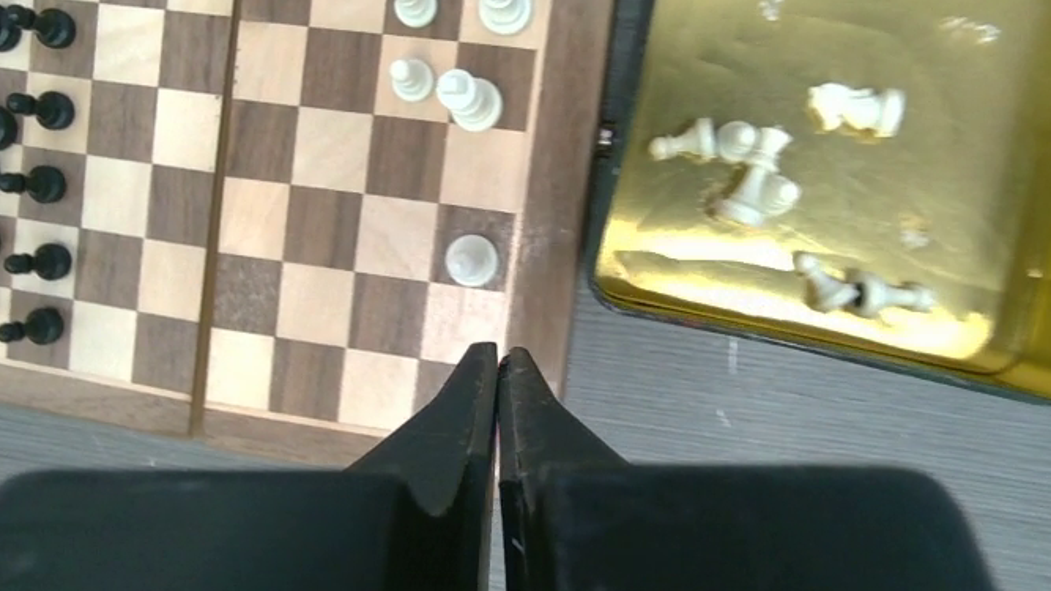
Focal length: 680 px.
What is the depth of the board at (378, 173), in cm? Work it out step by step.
Physical size ≈ 24.3 cm
Edges: (4, 151), (585, 186)
Size in pixels = √((585 − 4)² + (186 − 151)²) = 582 px
Distance = focal length × physical size ÷ size in pixels = 680 × 24.3 ÷ 582 = 28.4 cm
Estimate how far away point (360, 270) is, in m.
0.268
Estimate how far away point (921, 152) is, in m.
0.260
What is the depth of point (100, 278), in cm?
28.3
